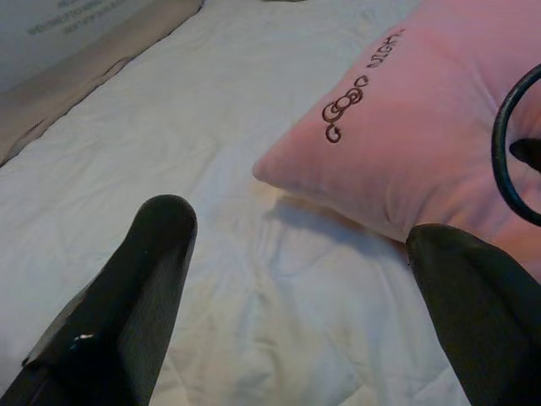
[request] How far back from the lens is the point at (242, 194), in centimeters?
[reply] Close to 37.4 centimeters.
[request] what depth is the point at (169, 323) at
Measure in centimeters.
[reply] The camera is 8.5 centimeters from the point at (169, 323).
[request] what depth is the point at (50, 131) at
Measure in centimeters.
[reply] Its depth is about 56.7 centimeters.
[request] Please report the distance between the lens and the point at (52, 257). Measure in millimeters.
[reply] 348 millimeters.
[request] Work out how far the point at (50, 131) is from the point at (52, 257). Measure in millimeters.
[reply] They're about 316 millimeters apart.
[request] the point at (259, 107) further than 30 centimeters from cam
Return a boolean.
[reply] true
